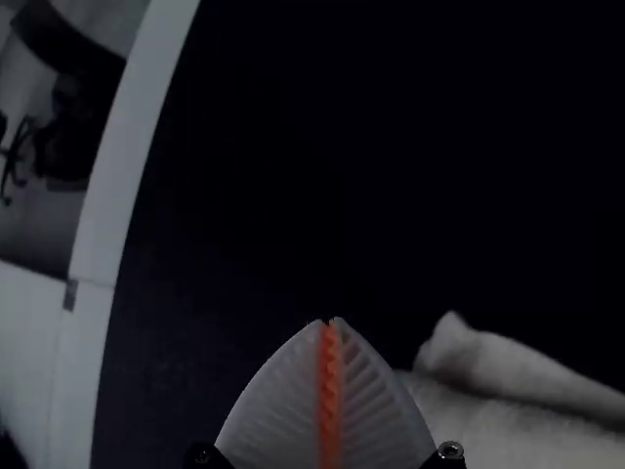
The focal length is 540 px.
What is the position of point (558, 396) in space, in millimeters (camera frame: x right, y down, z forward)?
(134, 86, 266)

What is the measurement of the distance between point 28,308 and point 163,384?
0.481 meters

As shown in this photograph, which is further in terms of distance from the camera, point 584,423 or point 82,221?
point 82,221

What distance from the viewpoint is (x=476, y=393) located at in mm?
289

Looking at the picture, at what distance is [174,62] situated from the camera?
67.8cm

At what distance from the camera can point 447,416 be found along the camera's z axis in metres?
0.275

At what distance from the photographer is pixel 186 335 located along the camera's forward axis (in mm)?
507

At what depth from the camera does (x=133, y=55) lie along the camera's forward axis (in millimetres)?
792

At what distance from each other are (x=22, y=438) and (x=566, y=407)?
2.925 feet

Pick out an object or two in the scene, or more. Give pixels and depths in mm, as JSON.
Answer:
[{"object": "towel", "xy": [508, 415], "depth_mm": 260}]

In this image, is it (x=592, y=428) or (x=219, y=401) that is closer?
(x=592, y=428)

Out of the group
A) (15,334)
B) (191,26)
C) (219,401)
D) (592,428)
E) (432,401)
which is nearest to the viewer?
(592,428)

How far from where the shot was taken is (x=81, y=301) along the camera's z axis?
703 millimetres

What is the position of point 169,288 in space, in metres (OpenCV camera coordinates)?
(-0.155, 0.046, 0.540)

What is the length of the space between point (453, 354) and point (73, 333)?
1.948 feet

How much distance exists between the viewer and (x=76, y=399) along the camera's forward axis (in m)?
0.659

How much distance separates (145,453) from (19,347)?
0.494 metres

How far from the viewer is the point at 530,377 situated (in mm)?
272
